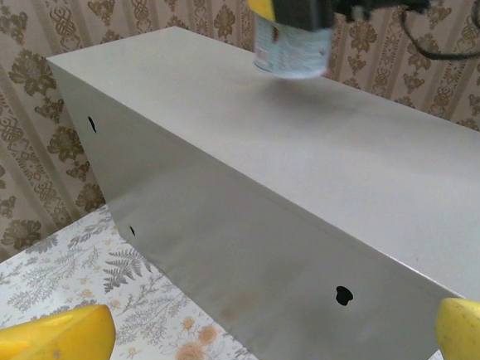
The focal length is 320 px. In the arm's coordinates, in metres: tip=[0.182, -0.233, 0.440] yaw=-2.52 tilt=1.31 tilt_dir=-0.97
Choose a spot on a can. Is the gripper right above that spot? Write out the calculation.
Can: pixel (290, 53)
Where the gripper would land: below the image
Offset right in the image ≈ 0.019 m
Offset up in the image ≈ 0.246 m
Image right, in the arm's axes = (cos(yaw), sin(yaw)) = (cos(-2.52), sin(-2.52)) = (-0.813, -0.582)
Image up, in the arm's axes = (-sin(yaw), cos(yaw)) = (0.582, -0.813)
Move = offset right · image right + offset up · image up = 0.019 · (-0.813, -0.582) + 0.246 · (0.582, -0.813) = (0.128, -0.211) m
Goal = tip + move = (0.182, -0.233) + (0.128, -0.211) = (0.310, -0.444) m
Length of the move = √(0.128² + (-0.211)²) = 0.247 m
Lined up (within 0.02 m)? 0.247 ≥ 0.02, so no
